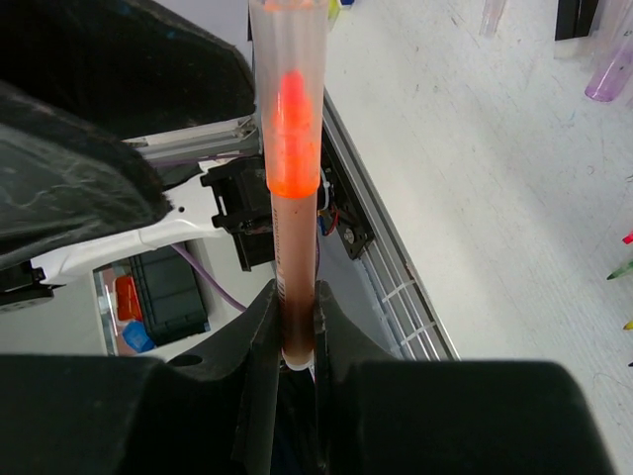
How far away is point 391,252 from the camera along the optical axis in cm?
40.8

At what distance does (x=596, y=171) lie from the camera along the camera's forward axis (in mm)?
189

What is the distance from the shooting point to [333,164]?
18.34 inches

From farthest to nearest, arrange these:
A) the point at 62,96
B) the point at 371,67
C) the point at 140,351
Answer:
the point at 140,351 > the point at 371,67 > the point at 62,96

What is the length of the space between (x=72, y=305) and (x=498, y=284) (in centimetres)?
275.3

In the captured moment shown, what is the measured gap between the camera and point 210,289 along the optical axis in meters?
2.46

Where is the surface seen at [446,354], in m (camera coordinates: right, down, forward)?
(0.121, 0.104, 0.359)

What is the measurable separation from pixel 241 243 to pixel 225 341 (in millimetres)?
775

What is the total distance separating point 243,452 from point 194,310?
2.44 metres

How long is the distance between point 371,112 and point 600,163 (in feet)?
0.72

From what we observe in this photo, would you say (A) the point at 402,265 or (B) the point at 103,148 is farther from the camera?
(A) the point at 402,265

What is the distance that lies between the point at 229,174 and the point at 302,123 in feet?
1.17

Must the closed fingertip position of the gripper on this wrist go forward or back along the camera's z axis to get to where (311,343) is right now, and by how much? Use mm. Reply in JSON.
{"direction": "back", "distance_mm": 23}

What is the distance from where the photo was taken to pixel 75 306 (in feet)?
7.97

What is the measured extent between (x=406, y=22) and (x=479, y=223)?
0.16 metres

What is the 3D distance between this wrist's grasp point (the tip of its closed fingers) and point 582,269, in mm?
163

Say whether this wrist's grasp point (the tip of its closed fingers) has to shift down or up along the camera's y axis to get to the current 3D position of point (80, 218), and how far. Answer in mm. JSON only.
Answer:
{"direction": "up", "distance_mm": 21}

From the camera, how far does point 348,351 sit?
81 millimetres

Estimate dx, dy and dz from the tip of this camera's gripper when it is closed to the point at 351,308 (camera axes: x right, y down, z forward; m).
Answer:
(0.056, 0.076, 0.404)

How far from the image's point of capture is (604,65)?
6.71 inches

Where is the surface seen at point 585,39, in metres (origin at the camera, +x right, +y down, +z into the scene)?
(0.124, -0.094, 0.176)

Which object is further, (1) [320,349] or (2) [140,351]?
(2) [140,351]

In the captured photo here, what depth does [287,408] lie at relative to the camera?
112.4 centimetres

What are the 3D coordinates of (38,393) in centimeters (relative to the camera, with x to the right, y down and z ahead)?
(-2.3, 1.2, 3.2)

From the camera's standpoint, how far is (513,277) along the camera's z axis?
257mm

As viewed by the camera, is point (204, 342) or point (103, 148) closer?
point (103, 148)

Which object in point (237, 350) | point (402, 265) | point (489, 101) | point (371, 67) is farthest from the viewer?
point (402, 265)
